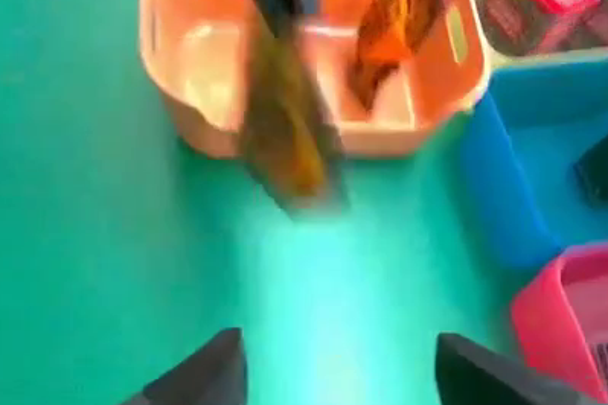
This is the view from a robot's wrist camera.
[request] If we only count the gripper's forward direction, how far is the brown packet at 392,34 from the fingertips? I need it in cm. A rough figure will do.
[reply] 24
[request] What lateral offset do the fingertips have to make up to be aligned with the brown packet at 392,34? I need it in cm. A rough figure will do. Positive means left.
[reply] -5
